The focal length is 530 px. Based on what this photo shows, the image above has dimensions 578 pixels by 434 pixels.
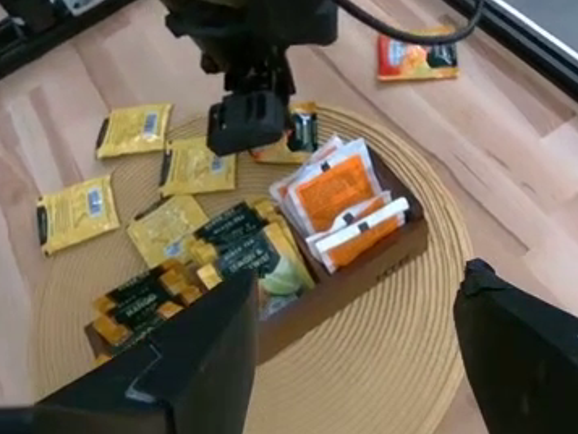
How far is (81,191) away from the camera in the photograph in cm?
51.2

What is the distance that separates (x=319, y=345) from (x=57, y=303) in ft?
0.774

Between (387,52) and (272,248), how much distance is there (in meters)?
0.252

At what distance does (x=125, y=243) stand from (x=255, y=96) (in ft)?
0.639

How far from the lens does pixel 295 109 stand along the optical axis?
1.655ft

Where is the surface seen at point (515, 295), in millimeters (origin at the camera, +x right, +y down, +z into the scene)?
(39, 13, 89)

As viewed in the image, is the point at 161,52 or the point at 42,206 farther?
the point at 161,52

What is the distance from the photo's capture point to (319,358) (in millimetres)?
390

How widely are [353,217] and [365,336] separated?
9.9 cm

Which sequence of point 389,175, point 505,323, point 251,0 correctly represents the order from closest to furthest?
point 505,323, point 251,0, point 389,175

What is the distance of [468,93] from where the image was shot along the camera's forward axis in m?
0.474

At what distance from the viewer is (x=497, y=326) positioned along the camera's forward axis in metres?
0.084

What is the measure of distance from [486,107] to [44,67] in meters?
0.496

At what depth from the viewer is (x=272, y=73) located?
0.398 metres

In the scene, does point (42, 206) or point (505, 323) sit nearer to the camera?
point (505, 323)

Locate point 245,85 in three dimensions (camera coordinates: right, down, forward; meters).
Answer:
(-0.032, -0.098, 0.391)

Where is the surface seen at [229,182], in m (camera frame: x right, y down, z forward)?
(-0.053, -0.031, 0.478)

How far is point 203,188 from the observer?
0.482 meters

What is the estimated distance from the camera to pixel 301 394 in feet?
1.253

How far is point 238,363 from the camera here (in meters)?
0.090

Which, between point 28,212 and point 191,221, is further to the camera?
point 28,212

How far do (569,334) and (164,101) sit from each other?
52.8 centimetres

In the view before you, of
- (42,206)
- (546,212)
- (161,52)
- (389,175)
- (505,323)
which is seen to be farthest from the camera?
(161,52)
